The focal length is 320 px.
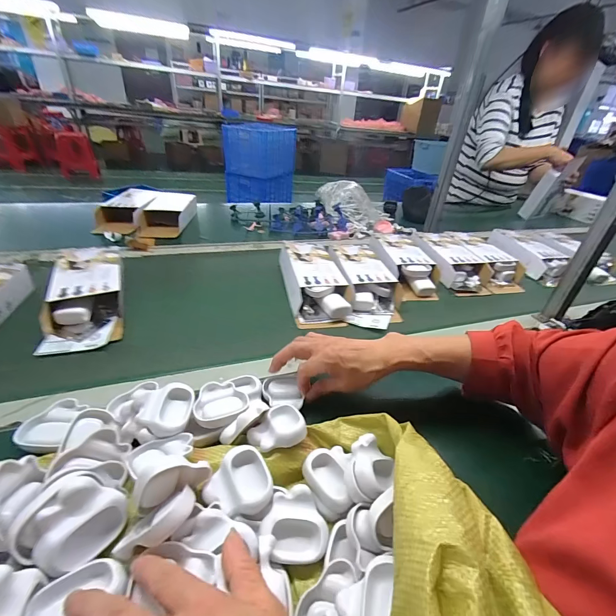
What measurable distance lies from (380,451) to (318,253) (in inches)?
18.01

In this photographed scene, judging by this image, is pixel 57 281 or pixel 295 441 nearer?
pixel 295 441

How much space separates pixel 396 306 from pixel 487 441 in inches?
11.82

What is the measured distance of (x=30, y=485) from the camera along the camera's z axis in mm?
276

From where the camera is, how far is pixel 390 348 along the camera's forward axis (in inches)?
15.39

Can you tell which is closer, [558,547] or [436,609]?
[436,609]

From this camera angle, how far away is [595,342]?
28.8 centimetres

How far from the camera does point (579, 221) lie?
1.284 m

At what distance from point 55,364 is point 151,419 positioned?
210 mm

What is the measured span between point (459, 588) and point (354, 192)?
96.7 cm

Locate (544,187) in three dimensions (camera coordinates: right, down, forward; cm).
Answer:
(87.1, -44.3, 114.3)

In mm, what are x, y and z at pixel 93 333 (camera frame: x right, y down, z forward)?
(-332, 40, 511)

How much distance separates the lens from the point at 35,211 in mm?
988

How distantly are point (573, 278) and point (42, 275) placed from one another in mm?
1039

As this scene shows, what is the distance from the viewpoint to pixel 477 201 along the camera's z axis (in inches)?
55.41

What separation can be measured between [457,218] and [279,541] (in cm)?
150.4

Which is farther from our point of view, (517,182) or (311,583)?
(517,182)

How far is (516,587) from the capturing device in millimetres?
178

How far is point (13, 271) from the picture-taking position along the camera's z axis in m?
0.556

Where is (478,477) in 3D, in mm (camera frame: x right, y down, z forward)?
(210, 209, 377)

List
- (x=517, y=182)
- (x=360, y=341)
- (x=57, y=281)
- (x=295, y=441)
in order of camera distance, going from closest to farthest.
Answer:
(x=295, y=441) < (x=360, y=341) < (x=57, y=281) < (x=517, y=182)

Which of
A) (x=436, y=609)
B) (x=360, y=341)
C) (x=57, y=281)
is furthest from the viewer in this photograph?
(x=57, y=281)

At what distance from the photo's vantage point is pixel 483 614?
159 millimetres
